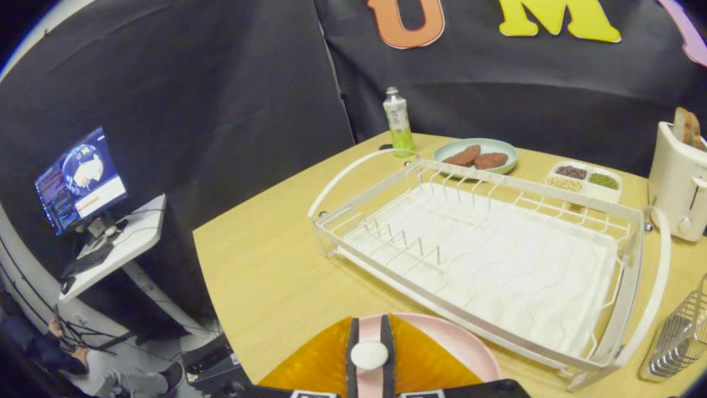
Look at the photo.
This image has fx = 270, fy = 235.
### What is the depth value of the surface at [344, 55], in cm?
That's 99.5 cm.

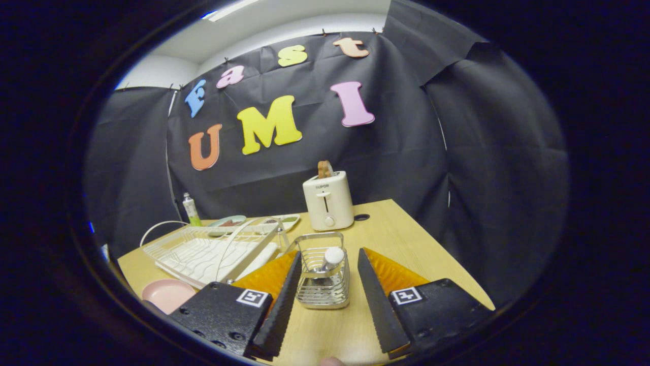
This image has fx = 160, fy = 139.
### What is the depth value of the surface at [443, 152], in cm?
That's 68.8 cm.

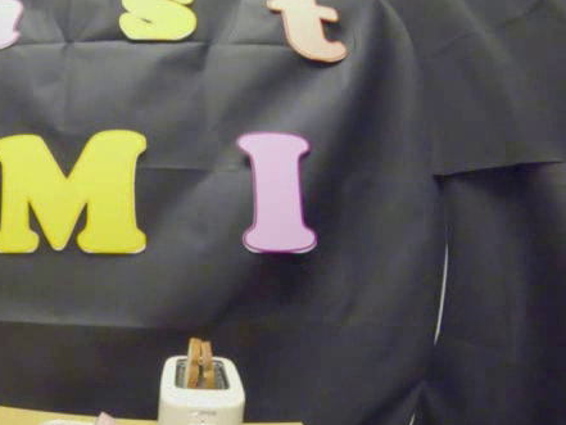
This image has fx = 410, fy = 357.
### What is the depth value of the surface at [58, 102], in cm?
That's 79.4 cm.

